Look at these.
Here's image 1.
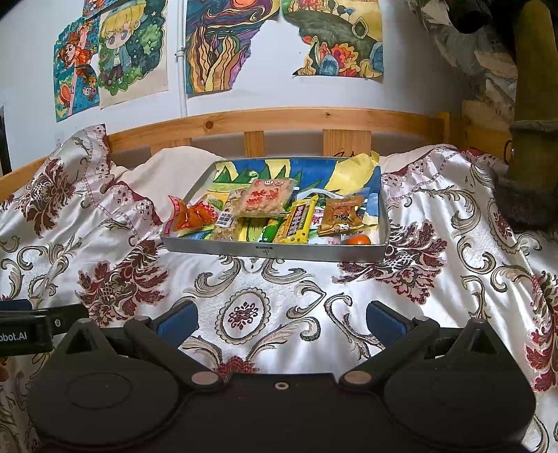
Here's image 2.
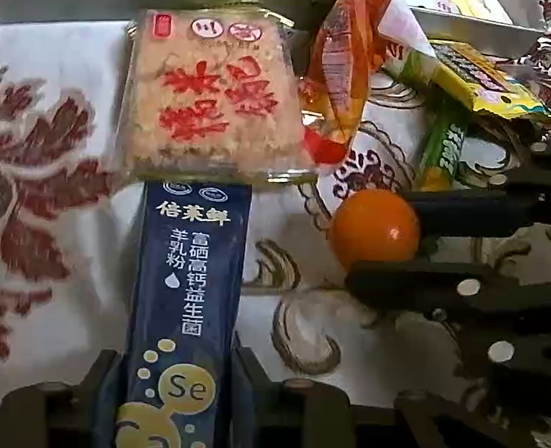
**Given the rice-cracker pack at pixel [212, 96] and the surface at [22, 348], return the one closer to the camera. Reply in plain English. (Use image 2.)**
The surface at [22, 348].

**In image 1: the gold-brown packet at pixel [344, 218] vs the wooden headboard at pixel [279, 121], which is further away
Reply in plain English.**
The wooden headboard is further.

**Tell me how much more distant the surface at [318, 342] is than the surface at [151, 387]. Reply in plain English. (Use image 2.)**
It's 37 millimeters deeper.

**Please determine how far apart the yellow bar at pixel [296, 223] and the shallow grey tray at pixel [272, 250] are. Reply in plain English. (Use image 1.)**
Roughly 53 millimeters.

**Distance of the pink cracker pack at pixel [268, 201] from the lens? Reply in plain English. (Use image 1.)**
396 millimeters.

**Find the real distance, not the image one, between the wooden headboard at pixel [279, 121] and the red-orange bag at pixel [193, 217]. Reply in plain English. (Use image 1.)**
About 312 millimeters, straight-line.

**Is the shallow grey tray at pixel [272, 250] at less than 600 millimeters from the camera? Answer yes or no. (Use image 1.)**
Yes.

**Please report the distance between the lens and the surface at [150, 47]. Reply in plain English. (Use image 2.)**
Approximately 234 millimeters.

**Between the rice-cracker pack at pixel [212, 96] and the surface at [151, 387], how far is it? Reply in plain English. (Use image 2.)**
They're about 129 millimeters apart.

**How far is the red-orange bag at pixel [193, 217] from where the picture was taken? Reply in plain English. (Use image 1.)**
I'd estimate 424 millimeters.

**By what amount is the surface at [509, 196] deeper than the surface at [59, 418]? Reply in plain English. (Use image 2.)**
I'd say 94 millimeters.

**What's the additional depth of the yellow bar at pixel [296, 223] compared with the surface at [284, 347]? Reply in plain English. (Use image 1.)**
162 millimeters.

